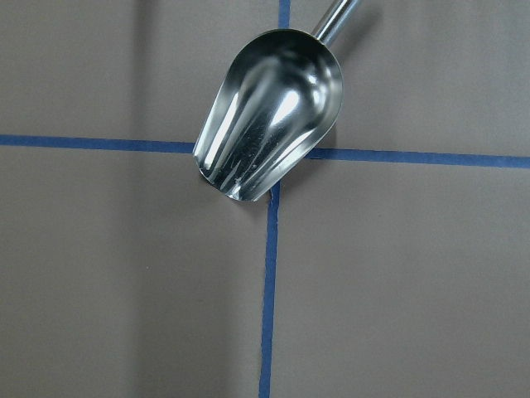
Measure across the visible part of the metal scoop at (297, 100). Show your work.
Real size ≈ 9.9 cm
Endpoints: (228, 68), (336, 119)
Size in pixels = sqrt((336 - 228)^2 + (119 - 68)^2) = 119 px
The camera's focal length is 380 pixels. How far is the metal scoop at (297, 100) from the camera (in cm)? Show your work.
Depth = focal length * real size / size in pixels = 380 * 9.9 / 119 = 31.6 cm
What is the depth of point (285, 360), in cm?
34.6
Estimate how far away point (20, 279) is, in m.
0.36
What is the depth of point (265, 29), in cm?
35.4
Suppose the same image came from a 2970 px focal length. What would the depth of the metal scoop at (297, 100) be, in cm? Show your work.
Depth = focal length * real size / size in pixels = 2970 * 9.9 / 119 = 247.1 cm
